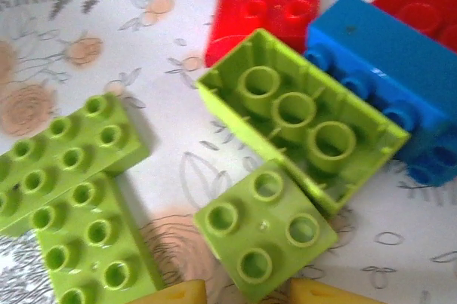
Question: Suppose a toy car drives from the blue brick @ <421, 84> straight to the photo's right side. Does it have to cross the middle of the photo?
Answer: no

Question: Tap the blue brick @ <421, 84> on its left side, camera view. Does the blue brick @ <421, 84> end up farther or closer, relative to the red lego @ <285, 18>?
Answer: farther

